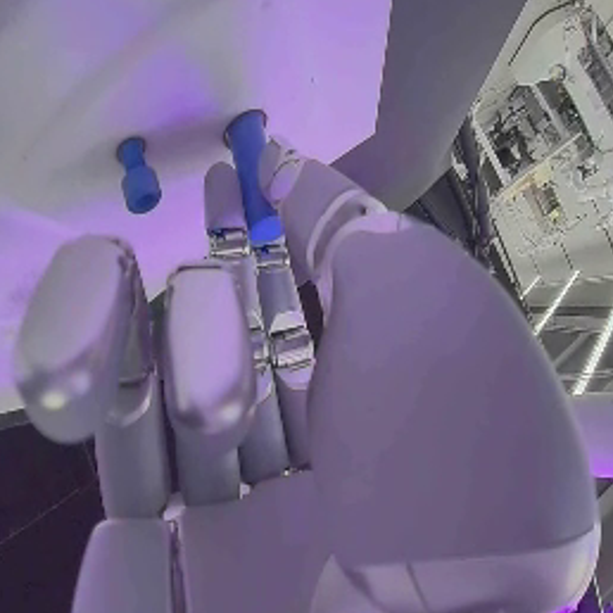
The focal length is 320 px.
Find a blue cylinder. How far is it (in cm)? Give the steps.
Location: (141, 184)
Edge pixels: (132, 139), (146, 212)
Apparent span = sqrt((146 - 132)^2 + (212 - 139)^2) = 74 px
True span: about 2.3 cm
Distance = focal length * true span / apparent span = 320 * 2.3 / 74 = 9.9 cm
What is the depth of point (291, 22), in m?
0.106
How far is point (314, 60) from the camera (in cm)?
13.3
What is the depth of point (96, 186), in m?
0.102
